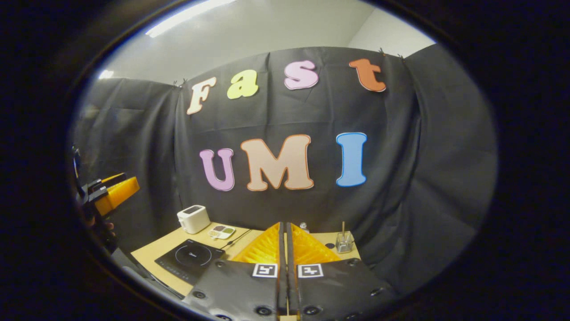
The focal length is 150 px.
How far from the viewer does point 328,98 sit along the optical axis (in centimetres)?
68.0

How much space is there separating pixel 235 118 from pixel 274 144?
1.013 feet

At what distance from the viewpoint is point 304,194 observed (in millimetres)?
769

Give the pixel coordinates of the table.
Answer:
(156, 249)

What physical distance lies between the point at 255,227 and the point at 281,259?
35.61 inches

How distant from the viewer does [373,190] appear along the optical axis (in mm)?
688

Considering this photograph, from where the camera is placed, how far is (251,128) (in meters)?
0.771

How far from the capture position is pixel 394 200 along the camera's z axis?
667mm

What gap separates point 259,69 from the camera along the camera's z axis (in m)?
0.716

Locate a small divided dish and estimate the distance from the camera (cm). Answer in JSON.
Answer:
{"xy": [223, 231], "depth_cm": 78.5}

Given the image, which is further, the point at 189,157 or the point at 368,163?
the point at 189,157

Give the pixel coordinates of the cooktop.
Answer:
(189,258)

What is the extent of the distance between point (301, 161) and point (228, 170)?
17.68 inches

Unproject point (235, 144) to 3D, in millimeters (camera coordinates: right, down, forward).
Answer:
(-296, -129, 801)

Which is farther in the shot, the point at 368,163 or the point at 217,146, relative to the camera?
the point at 217,146

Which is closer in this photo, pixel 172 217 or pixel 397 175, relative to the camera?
pixel 397 175

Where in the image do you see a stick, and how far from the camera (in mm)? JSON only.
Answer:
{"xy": [343, 228], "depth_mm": 622}

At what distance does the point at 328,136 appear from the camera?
707 mm

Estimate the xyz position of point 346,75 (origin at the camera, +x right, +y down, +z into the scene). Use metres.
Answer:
(0.357, -0.596, 0.636)

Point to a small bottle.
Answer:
[303,226]

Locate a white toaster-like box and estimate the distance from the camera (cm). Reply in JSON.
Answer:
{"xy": [193, 218], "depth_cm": 72.1}

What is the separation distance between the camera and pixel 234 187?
83.9 cm

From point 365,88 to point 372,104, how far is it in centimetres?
12.3
